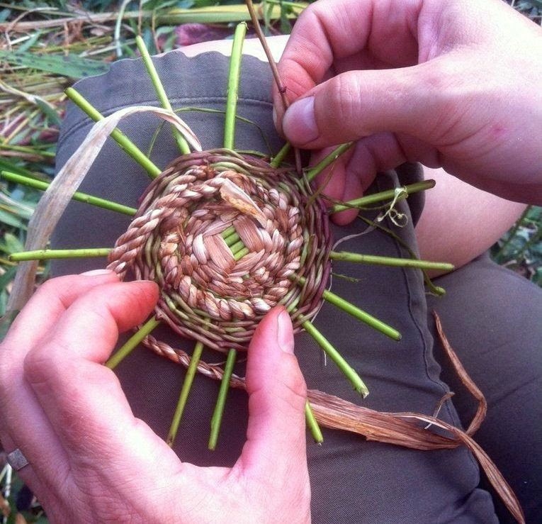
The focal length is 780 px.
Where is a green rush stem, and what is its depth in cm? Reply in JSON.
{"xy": [75, 195], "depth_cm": 28.4}
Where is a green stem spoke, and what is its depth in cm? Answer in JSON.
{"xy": [234, 86], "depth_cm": 30.3}
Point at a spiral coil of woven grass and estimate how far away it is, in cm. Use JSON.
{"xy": [209, 260], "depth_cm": 28.7}
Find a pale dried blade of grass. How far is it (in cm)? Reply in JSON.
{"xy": [69, 186], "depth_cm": 27.0}
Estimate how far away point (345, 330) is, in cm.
31.3
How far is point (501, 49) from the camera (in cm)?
28.9
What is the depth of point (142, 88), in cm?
32.0
